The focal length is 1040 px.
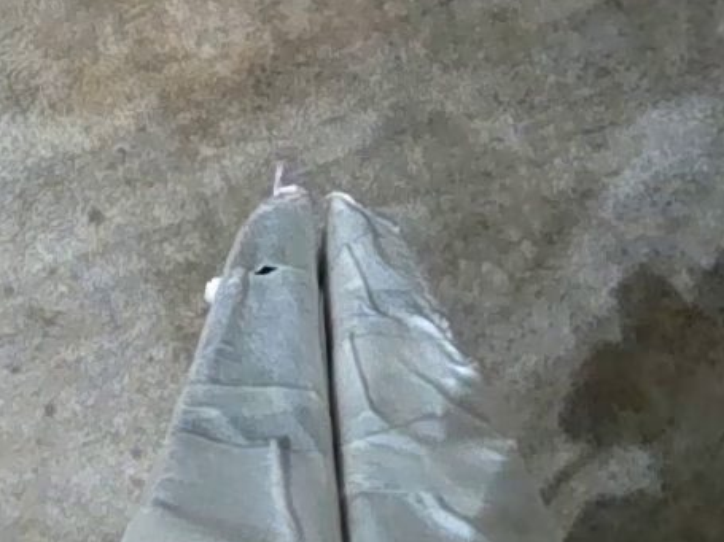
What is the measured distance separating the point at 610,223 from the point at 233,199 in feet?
0.69

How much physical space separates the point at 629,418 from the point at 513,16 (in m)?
0.23

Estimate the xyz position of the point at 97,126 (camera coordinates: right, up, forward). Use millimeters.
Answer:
(-150, 81, 568)

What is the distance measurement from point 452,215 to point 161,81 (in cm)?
18.0

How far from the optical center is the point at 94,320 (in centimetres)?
56.5

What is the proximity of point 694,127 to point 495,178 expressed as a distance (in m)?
0.12

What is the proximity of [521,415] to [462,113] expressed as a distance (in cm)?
17.2

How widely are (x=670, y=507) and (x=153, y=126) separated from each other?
1.177ft

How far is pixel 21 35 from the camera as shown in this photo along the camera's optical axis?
565mm

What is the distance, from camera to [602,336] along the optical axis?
59.7 centimetres

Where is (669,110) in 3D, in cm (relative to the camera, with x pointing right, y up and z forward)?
(16.9, 9.0, 60.6)

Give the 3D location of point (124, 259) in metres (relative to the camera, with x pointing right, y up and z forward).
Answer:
(-0.134, 0.006, 0.568)

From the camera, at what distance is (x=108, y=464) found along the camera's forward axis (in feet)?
1.85

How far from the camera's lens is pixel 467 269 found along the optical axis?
0.59m

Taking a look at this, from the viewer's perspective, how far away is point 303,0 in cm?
58.4

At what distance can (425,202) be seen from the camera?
0.59 m

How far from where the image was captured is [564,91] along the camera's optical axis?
0.60 meters

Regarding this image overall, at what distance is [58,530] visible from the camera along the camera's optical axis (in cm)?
55.9
